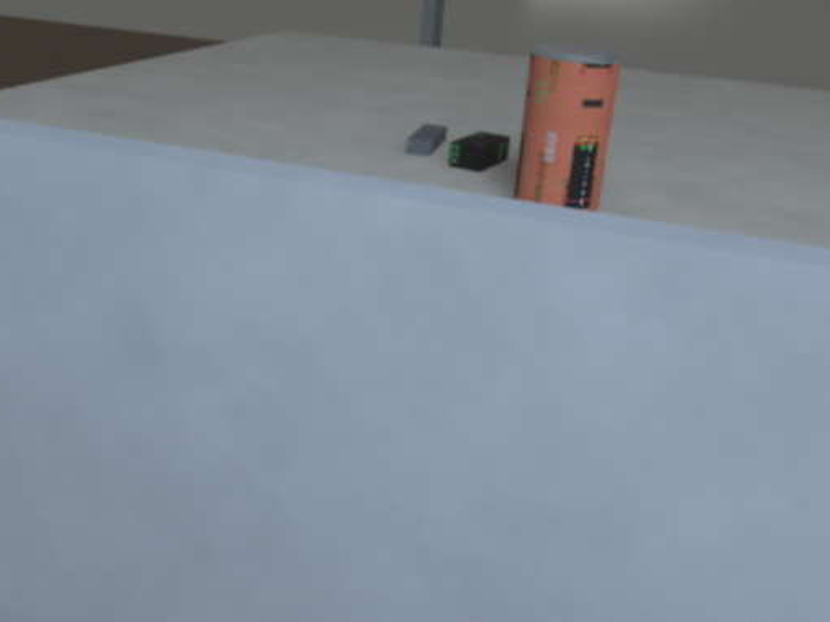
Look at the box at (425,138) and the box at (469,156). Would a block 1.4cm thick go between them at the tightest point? yes
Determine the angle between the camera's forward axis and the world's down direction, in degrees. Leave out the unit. 67
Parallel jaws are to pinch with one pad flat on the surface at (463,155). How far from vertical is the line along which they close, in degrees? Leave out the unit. 89
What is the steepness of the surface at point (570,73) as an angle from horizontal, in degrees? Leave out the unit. 90
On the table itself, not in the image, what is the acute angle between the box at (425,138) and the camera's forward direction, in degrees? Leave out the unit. 11
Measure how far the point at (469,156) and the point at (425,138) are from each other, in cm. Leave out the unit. 6.5
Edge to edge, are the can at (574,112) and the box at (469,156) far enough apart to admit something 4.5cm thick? yes
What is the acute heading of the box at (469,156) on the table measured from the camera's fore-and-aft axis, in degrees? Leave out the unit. 27
